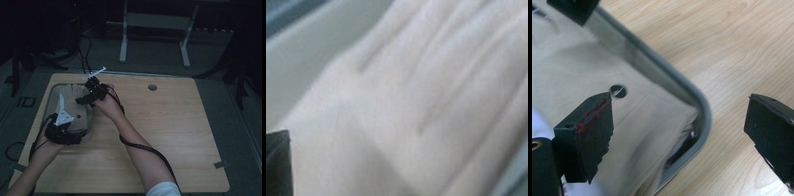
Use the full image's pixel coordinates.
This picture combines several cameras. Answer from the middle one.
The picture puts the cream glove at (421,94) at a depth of 14.5 cm.
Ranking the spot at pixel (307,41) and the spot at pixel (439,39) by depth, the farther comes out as the spot at pixel (307,41).
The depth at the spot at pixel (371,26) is 26.8 cm.
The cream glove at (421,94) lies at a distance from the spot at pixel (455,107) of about 1.4 cm.
